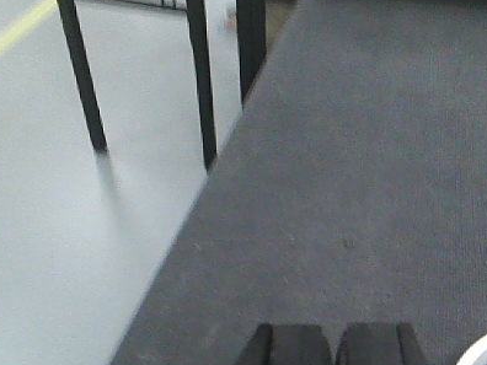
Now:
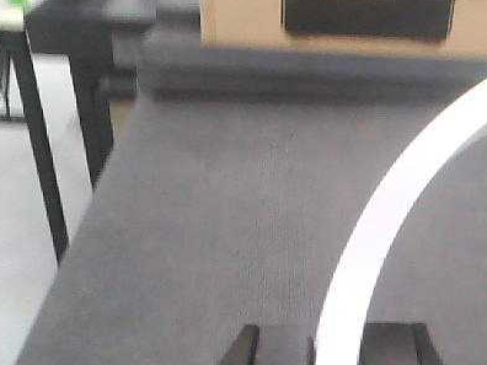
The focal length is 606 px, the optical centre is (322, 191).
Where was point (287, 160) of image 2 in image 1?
[456, 59]
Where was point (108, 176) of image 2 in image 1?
[277, 55]
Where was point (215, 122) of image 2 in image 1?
[383, 15]
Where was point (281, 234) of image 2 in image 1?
[448, 127]
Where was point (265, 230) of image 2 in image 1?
[431, 122]
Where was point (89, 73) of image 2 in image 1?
out of view
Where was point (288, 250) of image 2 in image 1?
[455, 143]
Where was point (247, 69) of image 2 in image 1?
out of view
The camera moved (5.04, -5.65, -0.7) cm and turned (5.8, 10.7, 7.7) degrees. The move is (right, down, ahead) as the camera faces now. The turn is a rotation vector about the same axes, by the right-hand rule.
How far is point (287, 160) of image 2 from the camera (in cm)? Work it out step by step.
In image 1: (456, 59)
Lens distortion: small
Without the rotation = (456, 59) rotated by (-5.8, -10.7, -7.7) degrees = (326, 116)
Parallax in y = 116 - 160 = -44 px
Pixels from centre = 116 - 191 = -75 px
Depth = (focal length * move down - pixels from centre * move ahead) / parallax = (606 * (-5.65) - (-75) * (-0.7)) / (-44) = (-3423.9 - 52.5) / (-44) = -3476.4 / (-44) = 79.0 cm
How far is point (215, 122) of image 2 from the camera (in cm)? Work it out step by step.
In image 1: (383, 15)
Lens distortion: small
Without the rotation = (383, 15) rotated by (-5.8, -10.7, -7.7) degrees = (250, 81)
Parallax in y = 81 - 122 = -41 px
Pixels from centre = 81 - 191 = -110 px
Depth = (focal length * move down - pixels from centre * move ahead) / parallax = (606 * (-5.65) - (-110) * (-0.7)) / (-41) = (-3423.9 - 77) / (-41) = -3500.9 / (-41) = 85.4 cm
